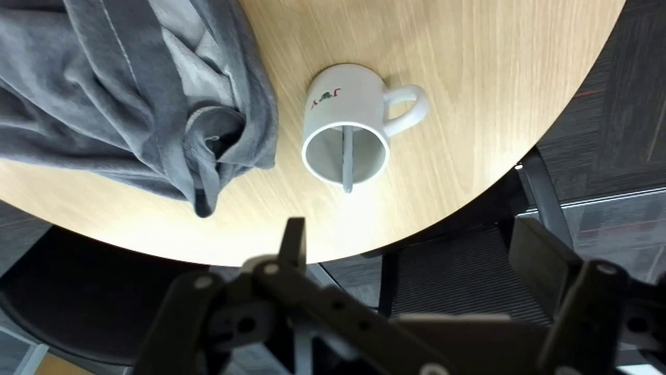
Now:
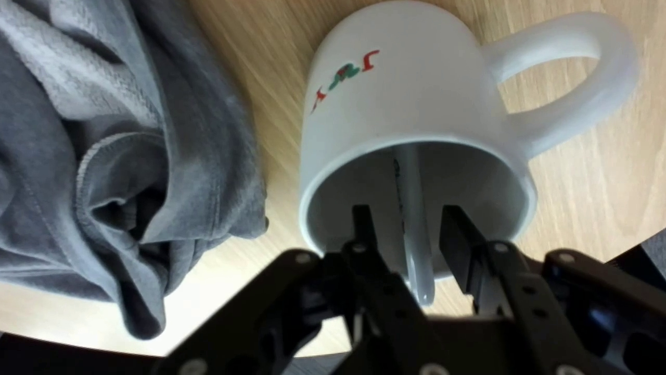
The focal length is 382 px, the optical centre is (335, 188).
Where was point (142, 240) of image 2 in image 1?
[219, 160]
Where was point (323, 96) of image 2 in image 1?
[316, 103]
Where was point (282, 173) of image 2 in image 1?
[285, 136]
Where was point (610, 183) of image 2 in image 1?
[453, 162]
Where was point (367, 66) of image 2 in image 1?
[335, 95]
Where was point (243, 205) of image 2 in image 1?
[266, 150]
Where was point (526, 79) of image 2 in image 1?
[409, 105]
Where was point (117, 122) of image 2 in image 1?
[206, 99]
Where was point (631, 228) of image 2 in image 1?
[468, 190]
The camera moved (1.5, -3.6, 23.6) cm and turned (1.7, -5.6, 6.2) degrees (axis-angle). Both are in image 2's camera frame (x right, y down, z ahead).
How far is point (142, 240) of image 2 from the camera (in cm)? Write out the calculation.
Match in image 1: (219, 160)
Lens distortion: small
With the camera's turn undone = (219, 160) rotated by (-1.7, 5.6, -6.2) degrees = (257, 182)
Parallax in x = 257 − 142 = 115 px
Pixels from centre = 257 − 335 = -78 px
Depth = (focal length × move right − pixels from centre × move ahead) ÷ parallax = (382 × 1.5 − (-78) × 23.6) ÷ 115 = (573 − (-1840.8)) ÷ 115 = 2413.8 ÷ 115 = 21.0 cm
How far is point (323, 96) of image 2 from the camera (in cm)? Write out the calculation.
Match in image 1: (316, 103)
Lens distortion: small
With the camera's turn undone = (316, 103) rotated by (-1.7, 5.6, -6.2) degrees = (345, 115)
Parallax in x = 345 − 323 = 22 px
Pixels from centre = 345 − 335 = 10 px
Depth = (focal length × move right − pixels from centre × move ahead) ÷ parallax = (382 × 1.5 − 10 × 23.6) ÷ 22 = (573 − 236) ÷ 22 = 337 ÷ 22 = 15.3 cm
